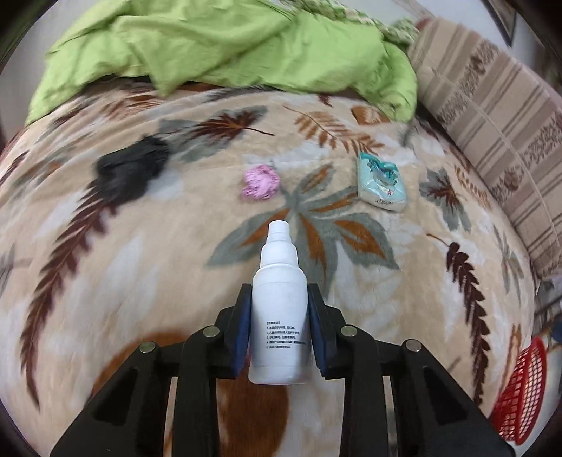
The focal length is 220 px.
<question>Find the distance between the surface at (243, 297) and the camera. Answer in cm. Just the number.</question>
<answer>10.2</answer>
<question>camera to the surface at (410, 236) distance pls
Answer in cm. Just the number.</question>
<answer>19.2</answer>
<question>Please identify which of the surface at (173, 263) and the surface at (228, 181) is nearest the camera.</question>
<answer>surface at (173, 263)</answer>
